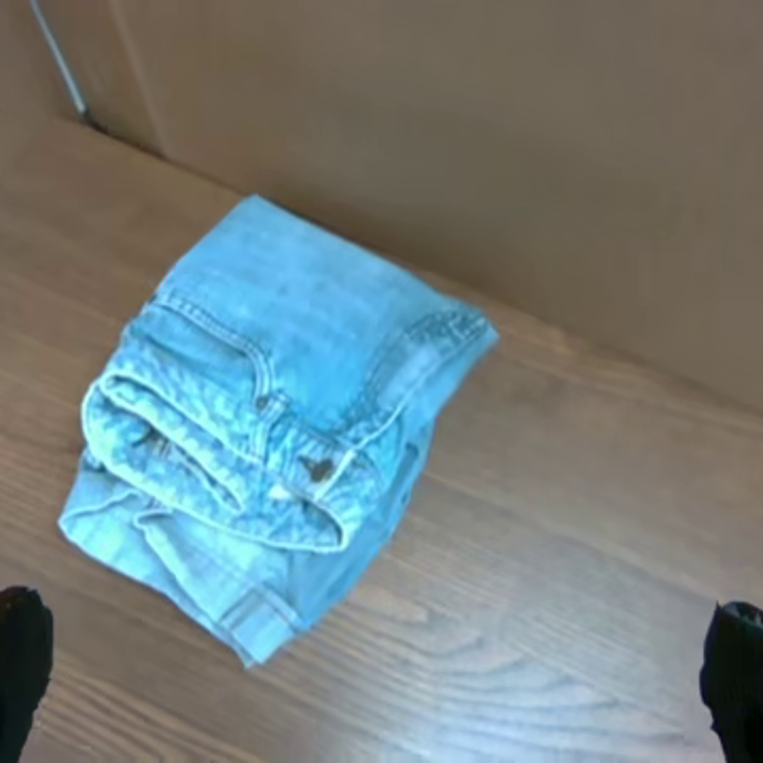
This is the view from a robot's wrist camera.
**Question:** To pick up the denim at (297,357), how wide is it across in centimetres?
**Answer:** About 21.3 cm across.

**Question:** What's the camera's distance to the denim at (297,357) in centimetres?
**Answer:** Estimated at 47.4 cm.

